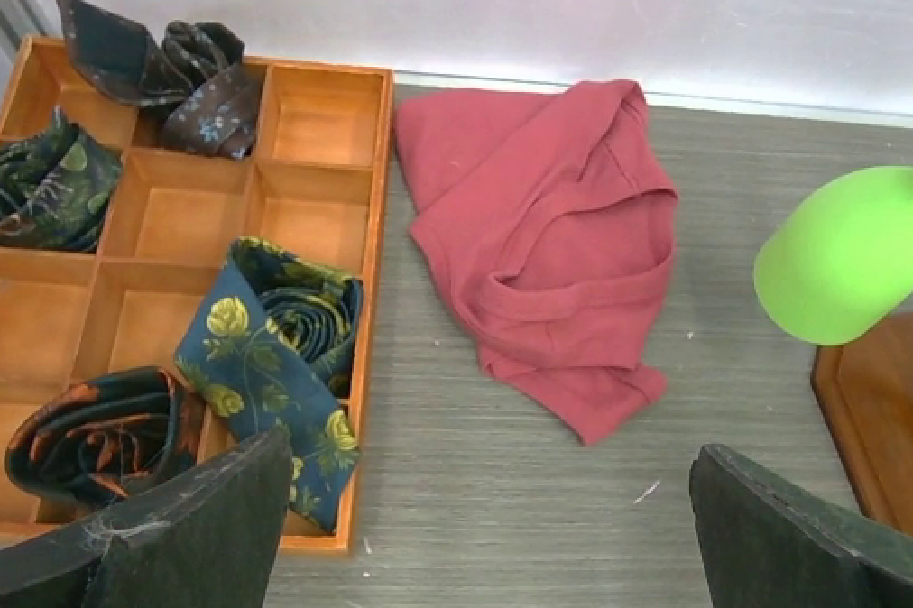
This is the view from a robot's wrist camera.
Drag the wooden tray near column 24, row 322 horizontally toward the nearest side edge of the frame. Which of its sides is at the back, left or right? right
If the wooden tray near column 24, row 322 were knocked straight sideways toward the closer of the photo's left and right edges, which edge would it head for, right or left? left
